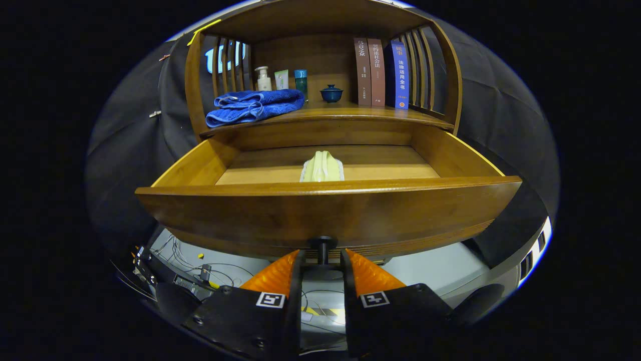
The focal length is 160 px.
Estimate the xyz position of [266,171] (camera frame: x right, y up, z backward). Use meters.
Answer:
(-0.121, 0.038, -0.324)

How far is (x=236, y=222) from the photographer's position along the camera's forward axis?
4.49 inches

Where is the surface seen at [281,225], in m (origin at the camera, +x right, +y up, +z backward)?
(-0.031, -0.033, -0.115)

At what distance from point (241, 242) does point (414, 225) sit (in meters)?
0.152

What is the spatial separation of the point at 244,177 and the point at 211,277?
1.885 ft

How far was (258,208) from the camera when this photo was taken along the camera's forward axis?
0.104 m

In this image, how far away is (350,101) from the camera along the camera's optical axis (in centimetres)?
46.6

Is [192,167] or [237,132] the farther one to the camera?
[237,132]

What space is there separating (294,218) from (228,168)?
329 millimetres

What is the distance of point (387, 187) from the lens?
9.7 centimetres

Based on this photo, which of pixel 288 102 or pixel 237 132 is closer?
pixel 288 102

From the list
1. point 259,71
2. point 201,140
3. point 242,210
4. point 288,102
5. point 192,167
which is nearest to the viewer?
point 242,210

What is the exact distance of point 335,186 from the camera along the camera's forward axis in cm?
10.1

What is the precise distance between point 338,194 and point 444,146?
282 millimetres

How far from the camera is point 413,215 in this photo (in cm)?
10.9

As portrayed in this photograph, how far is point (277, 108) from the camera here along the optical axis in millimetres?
270

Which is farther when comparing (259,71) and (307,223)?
(259,71)

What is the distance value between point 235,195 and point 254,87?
22.48 inches

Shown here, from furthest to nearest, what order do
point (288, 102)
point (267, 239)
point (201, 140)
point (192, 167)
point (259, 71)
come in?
point (259, 71), point (288, 102), point (201, 140), point (192, 167), point (267, 239)

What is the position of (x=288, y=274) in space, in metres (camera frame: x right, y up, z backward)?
(-0.023, -0.066, -0.092)

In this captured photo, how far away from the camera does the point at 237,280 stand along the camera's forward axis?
18.72 inches

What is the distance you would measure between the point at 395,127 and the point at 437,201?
1.064 ft

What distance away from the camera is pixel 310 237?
124 millimetres
